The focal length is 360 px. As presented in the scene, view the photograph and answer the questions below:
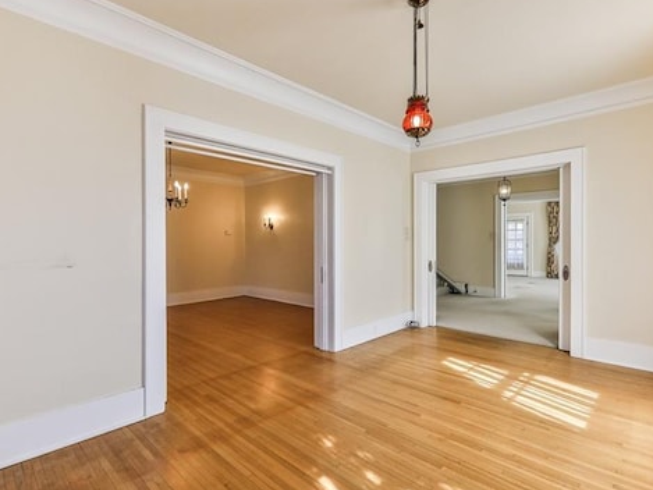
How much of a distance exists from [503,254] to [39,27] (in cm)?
796

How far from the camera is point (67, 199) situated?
2267mm

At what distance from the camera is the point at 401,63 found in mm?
2898

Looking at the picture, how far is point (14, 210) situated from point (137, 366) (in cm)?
123

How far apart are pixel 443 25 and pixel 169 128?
2.09m

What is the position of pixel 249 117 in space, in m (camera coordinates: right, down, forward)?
(-0.68, -1.15, 3.18)

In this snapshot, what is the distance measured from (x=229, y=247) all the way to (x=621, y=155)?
7058mm

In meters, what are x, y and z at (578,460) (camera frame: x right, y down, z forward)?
(1.45, 1.23, 2.01)

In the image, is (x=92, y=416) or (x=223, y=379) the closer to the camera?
(x=92, y=416)

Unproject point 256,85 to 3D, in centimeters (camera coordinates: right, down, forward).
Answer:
(-61, -143, 317)

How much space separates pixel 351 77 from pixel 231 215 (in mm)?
5590

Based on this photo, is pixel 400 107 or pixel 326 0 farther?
pixel 400 107

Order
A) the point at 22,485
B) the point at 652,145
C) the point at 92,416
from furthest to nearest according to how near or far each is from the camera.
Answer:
the point at 652,145 → the point at 92,416 → the point at 22,485

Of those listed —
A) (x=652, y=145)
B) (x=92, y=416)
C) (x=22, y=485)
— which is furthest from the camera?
(x=652, y=145)

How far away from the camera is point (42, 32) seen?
217cm

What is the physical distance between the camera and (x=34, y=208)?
216 centimetres

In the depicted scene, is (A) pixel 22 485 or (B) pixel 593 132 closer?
(A) pixel 22 485

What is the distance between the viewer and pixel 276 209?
761cm

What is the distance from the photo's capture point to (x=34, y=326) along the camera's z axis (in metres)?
2.19

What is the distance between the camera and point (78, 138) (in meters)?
2.30

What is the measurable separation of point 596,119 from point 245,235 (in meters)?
6.88

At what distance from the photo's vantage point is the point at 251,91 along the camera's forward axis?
3.16 meters

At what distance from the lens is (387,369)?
3.46 meters
